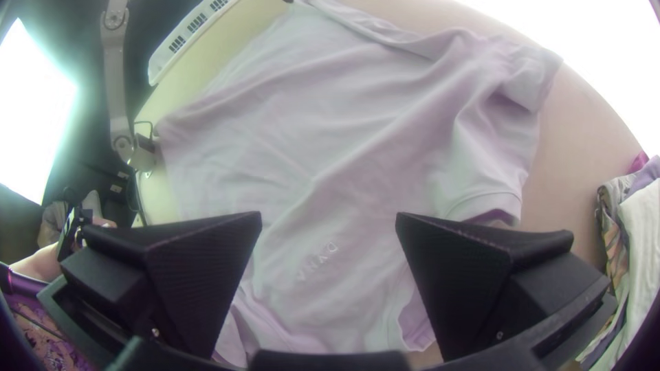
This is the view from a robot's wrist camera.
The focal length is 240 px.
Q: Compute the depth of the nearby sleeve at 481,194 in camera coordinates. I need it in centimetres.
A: 18.1 cm
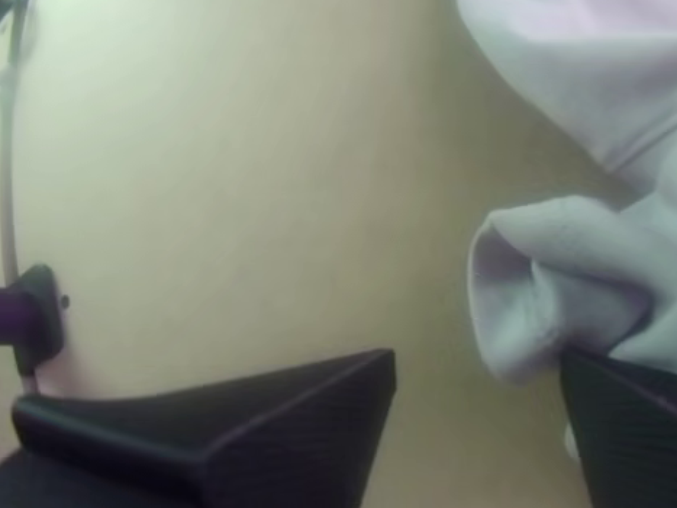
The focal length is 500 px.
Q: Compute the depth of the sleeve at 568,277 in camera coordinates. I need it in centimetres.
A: 10.3 cm
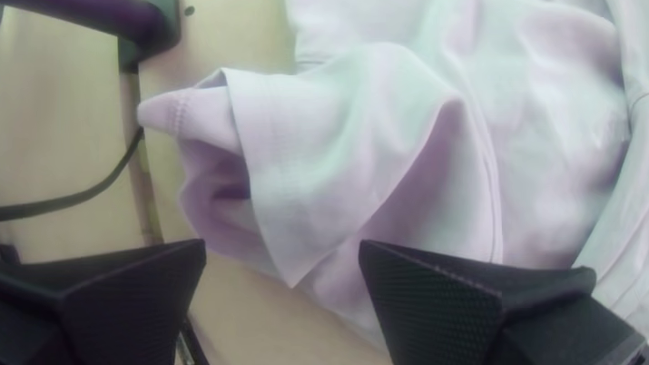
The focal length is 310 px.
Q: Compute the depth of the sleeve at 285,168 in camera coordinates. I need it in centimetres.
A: 10.6 cm
